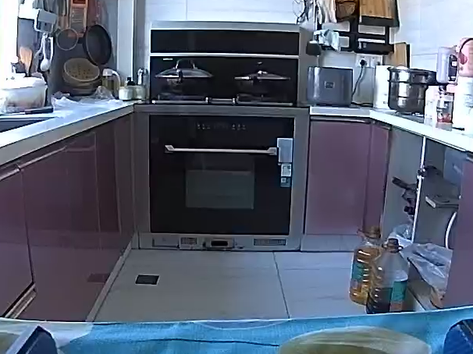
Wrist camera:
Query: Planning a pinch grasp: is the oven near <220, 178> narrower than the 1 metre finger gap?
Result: yes
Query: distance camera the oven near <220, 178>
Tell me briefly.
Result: That's 2.50 metres.
